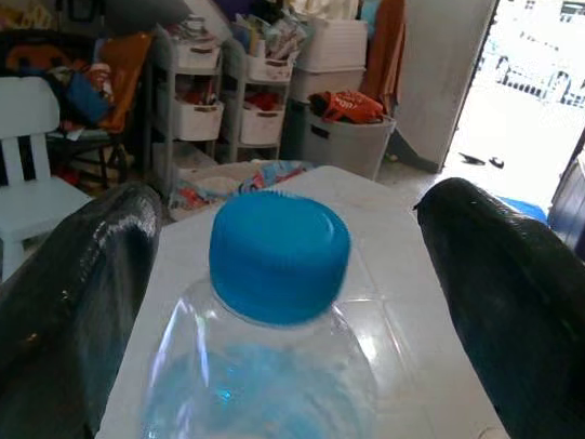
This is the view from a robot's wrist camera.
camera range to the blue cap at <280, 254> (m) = 0.077
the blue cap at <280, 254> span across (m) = 0.026
